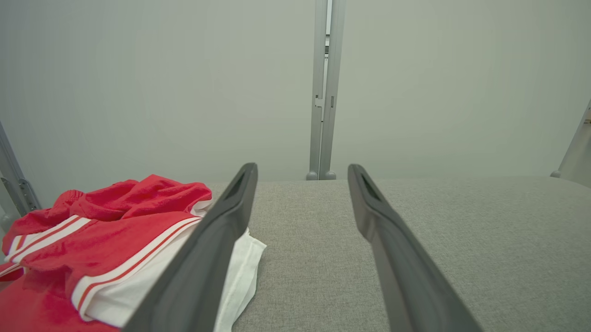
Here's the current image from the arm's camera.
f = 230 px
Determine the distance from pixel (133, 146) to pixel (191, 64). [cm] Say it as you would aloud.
Thirty-three centimetres.

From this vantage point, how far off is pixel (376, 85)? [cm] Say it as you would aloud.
Sixty-nine centimetres.

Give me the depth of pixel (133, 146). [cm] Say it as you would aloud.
Seventy-one centimetres.

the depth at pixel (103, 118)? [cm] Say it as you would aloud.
Sixty-seven centimetres.

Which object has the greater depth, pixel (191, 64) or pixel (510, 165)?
Pixel (510, 165).

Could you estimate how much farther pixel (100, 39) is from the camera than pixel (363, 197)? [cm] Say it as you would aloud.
Fifty centimetres.

